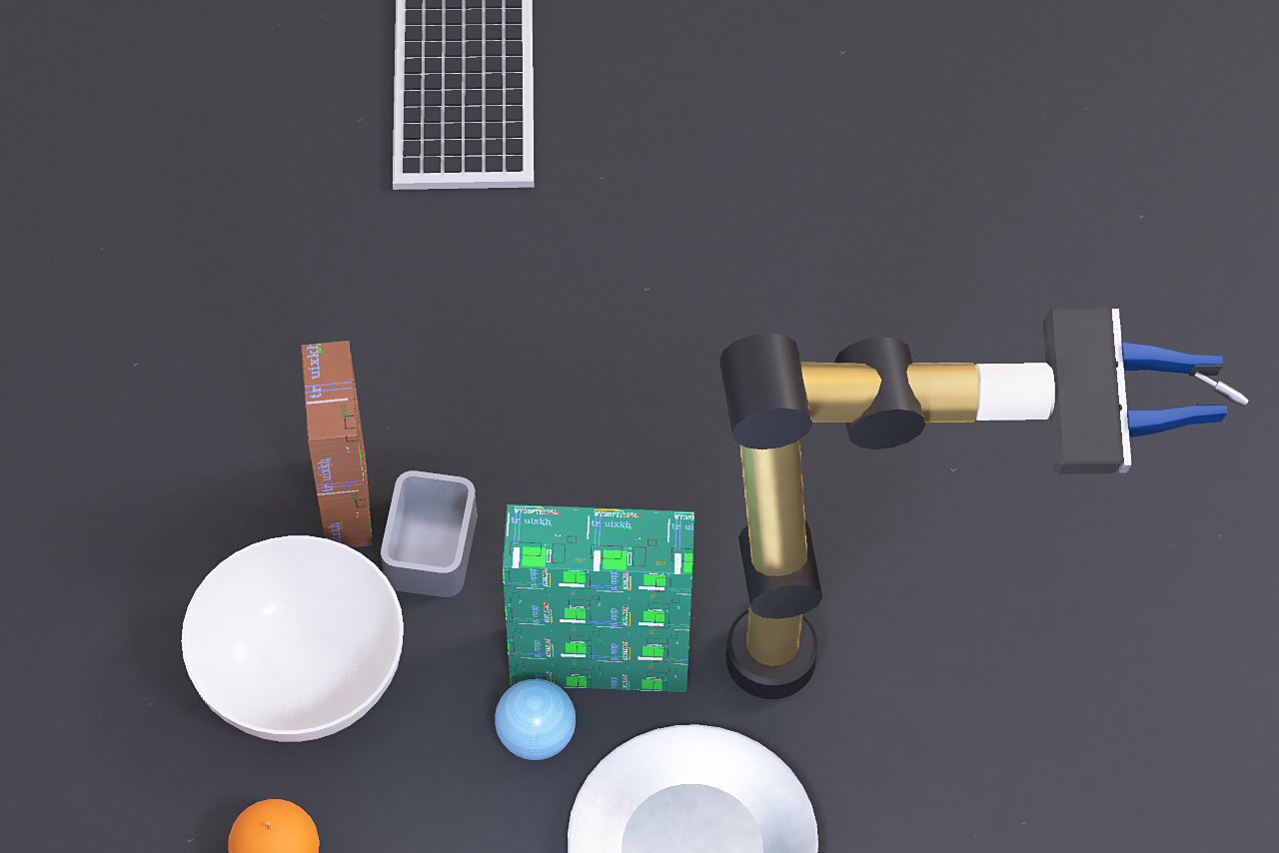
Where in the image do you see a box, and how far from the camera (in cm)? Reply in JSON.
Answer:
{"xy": [337, 442], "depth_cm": 246.1}

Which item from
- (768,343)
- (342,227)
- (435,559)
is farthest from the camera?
(342,227)

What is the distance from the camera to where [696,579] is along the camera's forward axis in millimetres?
2604

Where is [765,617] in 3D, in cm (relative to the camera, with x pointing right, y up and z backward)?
(10.1, -15.3, -242.4)

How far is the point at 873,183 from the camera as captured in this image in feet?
9.23

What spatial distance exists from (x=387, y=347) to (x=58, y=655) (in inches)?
15.97

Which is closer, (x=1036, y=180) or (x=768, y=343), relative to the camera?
(x=768, y=343)

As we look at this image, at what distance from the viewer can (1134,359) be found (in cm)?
225.6

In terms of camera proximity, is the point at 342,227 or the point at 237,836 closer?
the point at 237,836

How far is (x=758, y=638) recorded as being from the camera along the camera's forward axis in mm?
2492

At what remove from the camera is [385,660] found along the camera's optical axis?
253.1cm

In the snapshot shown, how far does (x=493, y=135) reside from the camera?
2.82 meters

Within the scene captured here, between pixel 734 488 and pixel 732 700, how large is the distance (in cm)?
20.3

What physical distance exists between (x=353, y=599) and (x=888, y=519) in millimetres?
468

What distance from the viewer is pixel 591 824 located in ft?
8.11

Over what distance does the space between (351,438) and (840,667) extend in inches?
18.09

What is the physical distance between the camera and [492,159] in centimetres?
280.4

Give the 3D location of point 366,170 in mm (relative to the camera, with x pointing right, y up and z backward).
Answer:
(-253, 238, -2817)
